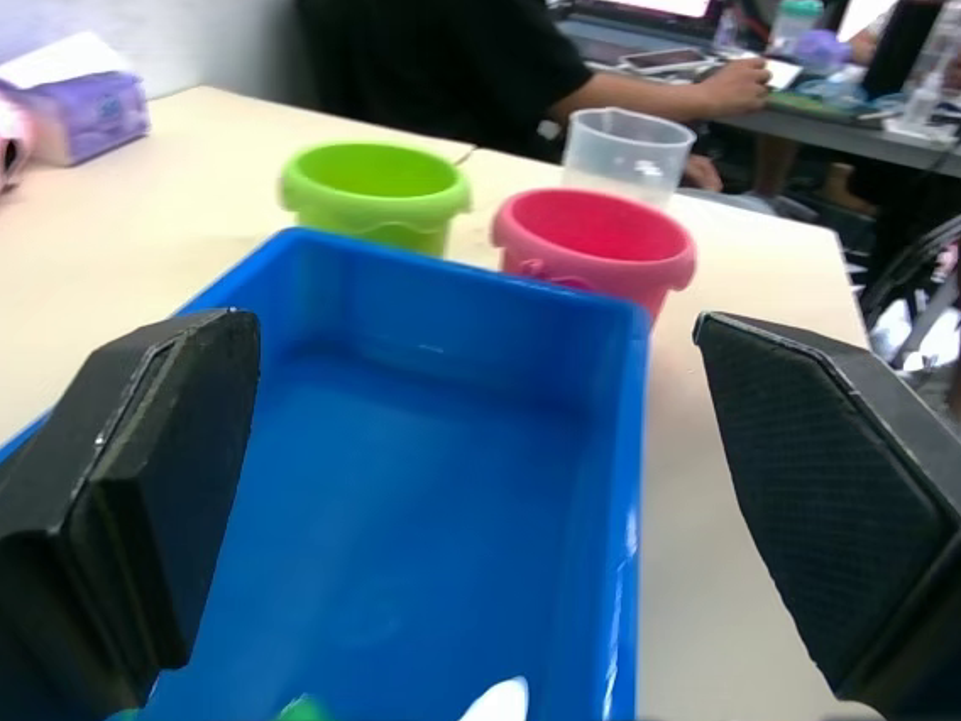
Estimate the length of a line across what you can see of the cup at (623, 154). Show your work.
True size ≈ 9.2 cm
Edges: (567, 141), (682, 168)
Size in pixels = √((682 - 567)² + (168 - 141)²) = 118 px
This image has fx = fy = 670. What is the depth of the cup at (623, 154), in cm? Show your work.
Distance from the camera = focal length · true size / size in pixels = 670 · 9.2 / 118 = 52.2 cm
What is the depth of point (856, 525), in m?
0.065
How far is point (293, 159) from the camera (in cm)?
42.3
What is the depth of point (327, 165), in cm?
46.0
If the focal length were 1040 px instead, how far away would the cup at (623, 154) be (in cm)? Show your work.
Distance from the camera = focal length · true size / size in pixels = 1040 · 9.2 / 118 = 81.1 cm
